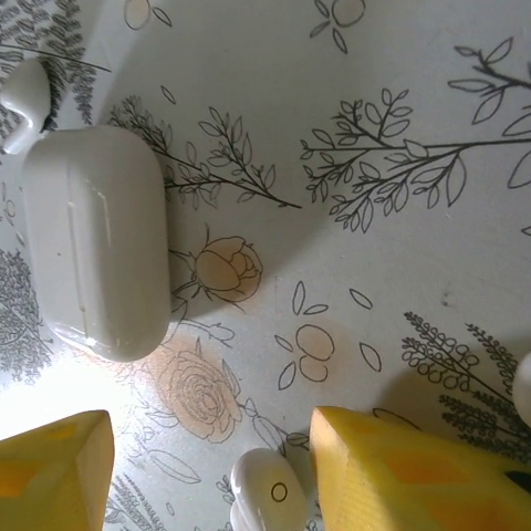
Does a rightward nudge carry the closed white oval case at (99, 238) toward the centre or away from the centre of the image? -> Toward the centre.
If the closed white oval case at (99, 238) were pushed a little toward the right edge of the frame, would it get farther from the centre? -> No.
